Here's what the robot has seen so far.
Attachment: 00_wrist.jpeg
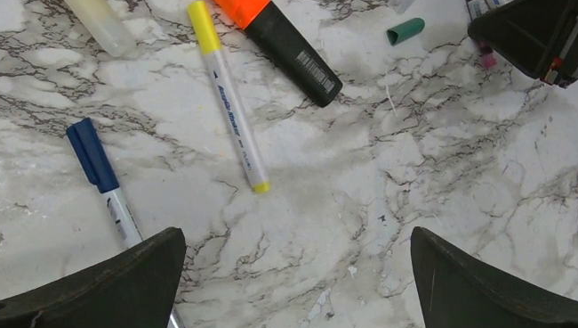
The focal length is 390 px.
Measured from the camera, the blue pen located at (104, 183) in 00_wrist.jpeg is 22 centimeters away.
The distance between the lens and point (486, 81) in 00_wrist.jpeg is 34 centimeters.
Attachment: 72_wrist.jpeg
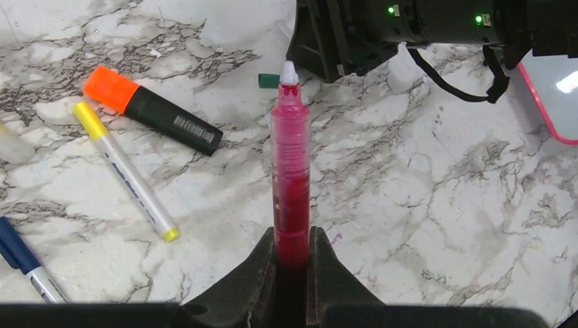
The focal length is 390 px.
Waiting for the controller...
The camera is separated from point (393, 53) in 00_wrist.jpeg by 30 centimeters.
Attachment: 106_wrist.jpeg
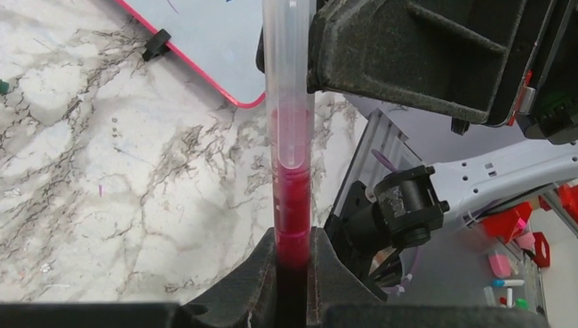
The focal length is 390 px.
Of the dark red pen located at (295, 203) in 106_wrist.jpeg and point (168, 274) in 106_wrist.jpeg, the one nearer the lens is the dark red pen located at (295, 203) in 106_wrist.jpeg.
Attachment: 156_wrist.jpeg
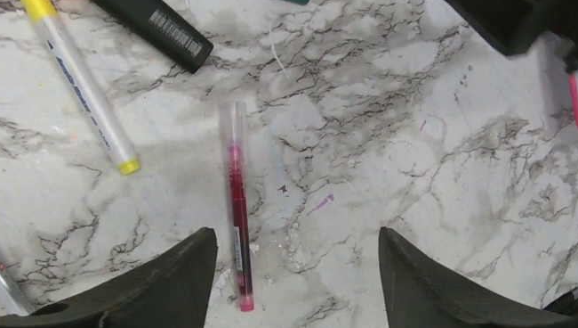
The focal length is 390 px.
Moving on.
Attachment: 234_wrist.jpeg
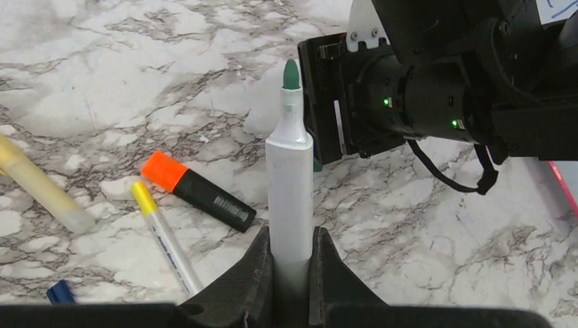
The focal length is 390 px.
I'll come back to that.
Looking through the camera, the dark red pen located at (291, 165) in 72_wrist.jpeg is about 9 centimeters away.
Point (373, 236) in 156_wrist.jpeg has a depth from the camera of 31 centimeters.
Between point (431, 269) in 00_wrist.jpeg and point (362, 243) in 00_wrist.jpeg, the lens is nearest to point (431, 269) in 00_wrist.jpeg.
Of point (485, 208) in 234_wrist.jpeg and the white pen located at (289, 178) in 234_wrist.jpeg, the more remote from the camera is point (485, 208) in 234_wrist.jpeg.
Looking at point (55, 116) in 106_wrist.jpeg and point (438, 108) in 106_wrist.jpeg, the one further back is point (55, 116) in 106_wrist.jpeg.
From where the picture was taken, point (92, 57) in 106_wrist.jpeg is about 44 centimeters away.
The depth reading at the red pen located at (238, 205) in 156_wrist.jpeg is 26 centimeters.
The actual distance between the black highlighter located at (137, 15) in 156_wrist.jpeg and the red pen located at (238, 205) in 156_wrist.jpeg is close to 13 centimeters.
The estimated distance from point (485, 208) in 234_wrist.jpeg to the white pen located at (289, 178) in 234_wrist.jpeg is 40 centimeters.
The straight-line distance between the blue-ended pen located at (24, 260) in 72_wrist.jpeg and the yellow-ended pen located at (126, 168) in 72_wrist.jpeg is 9 centimeters.
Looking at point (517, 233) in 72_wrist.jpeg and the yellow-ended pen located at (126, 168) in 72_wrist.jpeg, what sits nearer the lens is the yellow-ended pen located at (126, 168) in 72_wrist.jpeg.
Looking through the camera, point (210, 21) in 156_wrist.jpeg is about 26 centimeters away.
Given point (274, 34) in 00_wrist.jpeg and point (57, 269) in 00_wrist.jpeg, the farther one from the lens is point (274, 34) in 00_wrist.jpeg.
